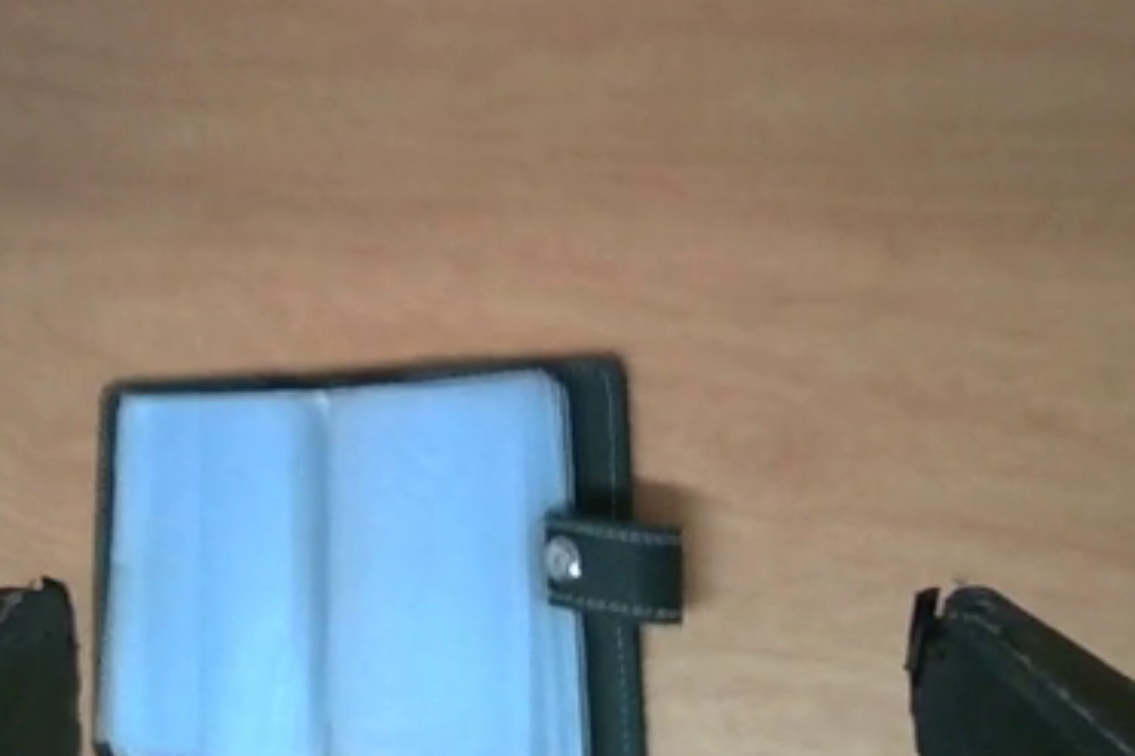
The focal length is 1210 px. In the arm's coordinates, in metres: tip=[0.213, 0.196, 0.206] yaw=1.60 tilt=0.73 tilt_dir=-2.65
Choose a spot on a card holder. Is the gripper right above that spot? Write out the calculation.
Card holder: at (380, 573)
Going straight down, the gripper lands at: (818, 528)
Gap right in the image ≈ -0.103 m
Gap up in the image ≈ -0.012 m
Image right, in the arm's axes = (cos(yaw), sin(yaw)) = (cos(1.60), sin(1.60)) = (-0.029, 1.000)
Image up, in the arm's axes = (-sin(yaw), cos(yaw)) = (-1.000, -0.029)
Move = gap right × image right + gap up × image up = -0.103 × (-0.029, 1.000) + (-0.012) × (-1.000, -0.029) = (0.015, -0.103) m
Target = tip + move = (0.213, 0.196) + (0.015, -0.103) = (0.228, 0.093) m
Distance to move = √(0.015² + (-0.103)²) = 0.104 m
Lined up (within 0.02 m)? 0.104 ≥ 0.02, so no
